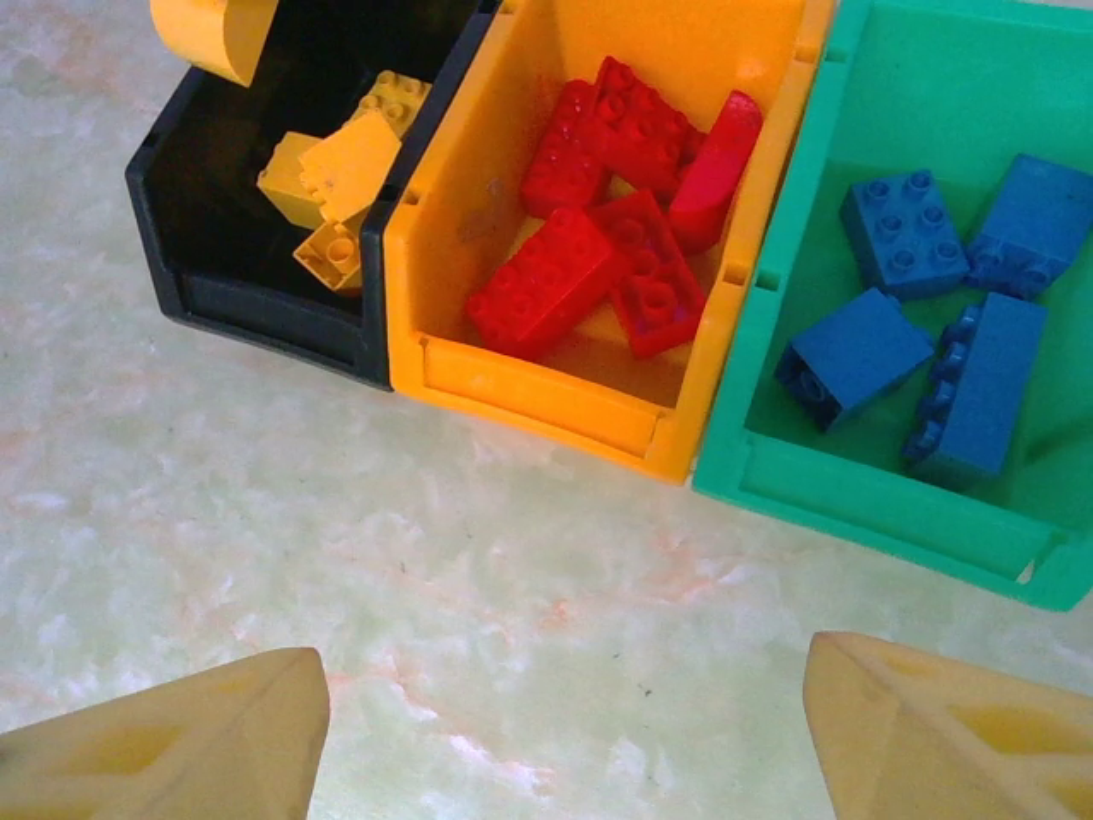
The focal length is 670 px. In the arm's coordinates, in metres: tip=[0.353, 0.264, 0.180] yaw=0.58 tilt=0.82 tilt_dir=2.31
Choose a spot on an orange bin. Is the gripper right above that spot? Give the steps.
Orange bin: pixel (530, 385)
Spot straight below the gripper: (640, 671)
Gap right in the image ~ -0.030 m
Gap up in the image ~ 0.097 m
Image right, in the arm's axes = (cos(yaw), sin(yaw)) = (cos(0.58), sin(0.58)) = (0.836, 0.548)
Image up, in the arm's axes = (-sin(yaw), cos(yaw)) = (-0.548, 0.836)
Move = gap right * image right + gap up * image up = -0.030 * (0.836, 0.548) + 0.097 * (-0.548, 0.836) = (-0.078, 0.065) m
Goal = tip + move = (0.353, 0.264) + (-0.078, 0.065) = (0.275, 0.329) m
Distance to move = sqrt((-0.078)**2 + 0.065**2) = 0.102 m
Lined up (within 0.02 m)? 0.102 >= 0.02, so no
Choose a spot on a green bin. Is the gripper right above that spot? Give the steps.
Green bin: pixel (888, 513)
Spot straight below the gripper: (640, 671)
Gap right in the image ~ 0.085 m
Gap up in the image ~ 0.045 m
Image right, in the arm's axes = (cos(yaw), sin(yaw)) = (cos(0.58), sin(0.58)) = (0.836, 0.548)
Image up, in the arm's axes = (-sin(yaw), cos(yaw)) = (-0.548, 0.836)
Move = gap right * image right + gap up * image up = 0.085 * (0.836, 0.548) + 0.045 * (-0.548, 0.836) = (0.046, 0.084) m
Goal = tip + move = (0.353, 0.264) + (0.046, 0.084) = (0.399, 0.348) m
Distance to move = sqrt(0.046**2 + 0.084**2) = 0.096 m
Lined up (within 0.02 m)? 0.096 >= 0.02, so no
